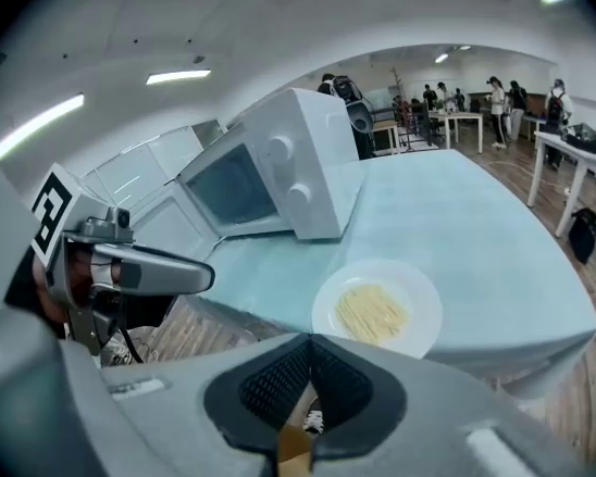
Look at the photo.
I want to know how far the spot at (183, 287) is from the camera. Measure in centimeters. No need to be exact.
approximately 12 centimeters
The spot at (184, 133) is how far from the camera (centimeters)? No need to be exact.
approximately 297 centimeters
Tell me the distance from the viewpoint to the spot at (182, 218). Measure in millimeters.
approximately 439 millimeters
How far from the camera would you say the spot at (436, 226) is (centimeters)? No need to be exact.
approximately 24 centimeters
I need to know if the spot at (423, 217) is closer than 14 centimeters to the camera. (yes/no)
no
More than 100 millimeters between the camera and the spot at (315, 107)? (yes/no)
yes
